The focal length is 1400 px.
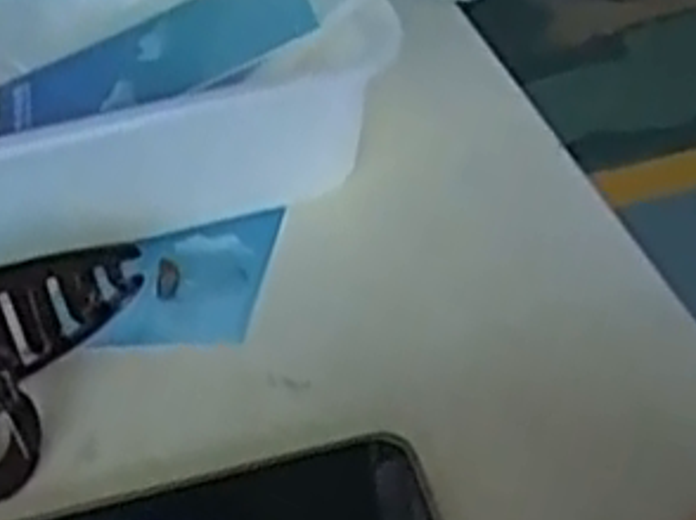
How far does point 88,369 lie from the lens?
480mm

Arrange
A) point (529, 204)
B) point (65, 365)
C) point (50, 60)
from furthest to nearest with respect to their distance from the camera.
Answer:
point (50, 60)
point (529, 204)
point (65, 365)

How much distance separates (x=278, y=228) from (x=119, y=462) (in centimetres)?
15.0

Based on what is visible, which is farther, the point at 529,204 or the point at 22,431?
the point at 529,204

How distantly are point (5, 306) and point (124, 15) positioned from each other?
0.219m

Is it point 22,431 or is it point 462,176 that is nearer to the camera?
point 22,431

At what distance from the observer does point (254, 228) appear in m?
0.548

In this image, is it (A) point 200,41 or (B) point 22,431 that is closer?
(B) point 22,431

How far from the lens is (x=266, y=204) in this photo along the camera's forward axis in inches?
21.68

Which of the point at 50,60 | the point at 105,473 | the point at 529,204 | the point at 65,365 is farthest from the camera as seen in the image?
the point at 50,60

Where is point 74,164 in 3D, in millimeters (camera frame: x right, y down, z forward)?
(-97, -34, 502)

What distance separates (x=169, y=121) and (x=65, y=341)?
0.280 ft

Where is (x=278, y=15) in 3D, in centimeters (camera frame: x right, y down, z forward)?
(-2.8, -9.6, 55.8)

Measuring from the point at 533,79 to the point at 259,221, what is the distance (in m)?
2.441

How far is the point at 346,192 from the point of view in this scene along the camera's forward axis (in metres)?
0.551

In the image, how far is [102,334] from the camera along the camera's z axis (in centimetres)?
49.9

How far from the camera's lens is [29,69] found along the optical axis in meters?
0.616

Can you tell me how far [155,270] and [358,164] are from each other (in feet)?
0.303

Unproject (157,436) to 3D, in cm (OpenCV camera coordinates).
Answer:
(-6.0, 5.5, 43.6)

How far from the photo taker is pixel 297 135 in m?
0.519

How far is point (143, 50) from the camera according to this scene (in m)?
0.589

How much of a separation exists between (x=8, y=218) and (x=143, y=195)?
0.050 m

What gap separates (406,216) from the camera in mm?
555
